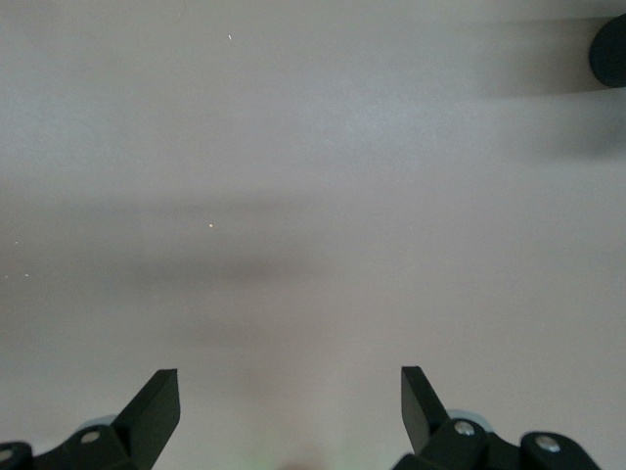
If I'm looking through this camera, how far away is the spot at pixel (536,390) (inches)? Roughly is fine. About 26 inches.
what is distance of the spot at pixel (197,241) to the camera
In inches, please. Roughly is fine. About 24 inches.
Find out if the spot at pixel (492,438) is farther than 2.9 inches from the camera Yes.
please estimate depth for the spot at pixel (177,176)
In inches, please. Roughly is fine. About 23 inches.
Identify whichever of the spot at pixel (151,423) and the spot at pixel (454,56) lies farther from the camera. The spot at pixel (454,56).
